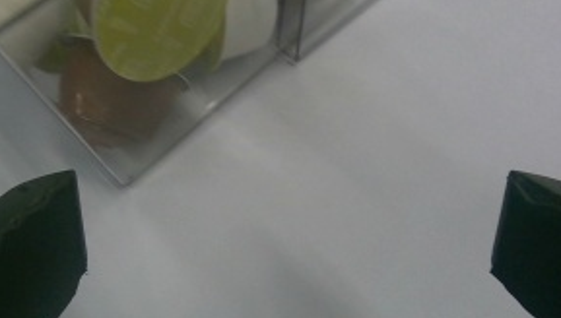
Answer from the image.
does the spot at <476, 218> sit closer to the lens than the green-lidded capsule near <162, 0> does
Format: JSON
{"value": false}
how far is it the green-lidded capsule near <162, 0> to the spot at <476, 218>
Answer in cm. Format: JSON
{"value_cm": 14.6}
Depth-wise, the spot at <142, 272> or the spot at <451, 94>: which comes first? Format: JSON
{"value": "spot at <142, 272>"}
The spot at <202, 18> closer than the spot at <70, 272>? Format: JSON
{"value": false}
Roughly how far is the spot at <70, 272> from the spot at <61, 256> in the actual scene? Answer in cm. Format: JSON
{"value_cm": 0.5}
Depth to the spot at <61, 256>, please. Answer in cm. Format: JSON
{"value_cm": 7.6}
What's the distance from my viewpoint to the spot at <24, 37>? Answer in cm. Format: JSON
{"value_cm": 9.4}
